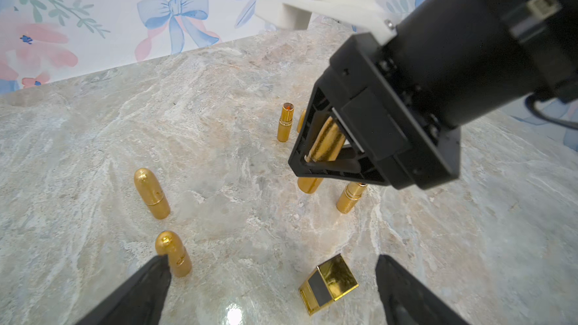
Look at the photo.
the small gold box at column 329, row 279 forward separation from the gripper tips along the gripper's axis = 1.4 inches.
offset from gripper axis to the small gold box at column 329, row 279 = Right by 1.6 inches, then down by 2.7 inches.
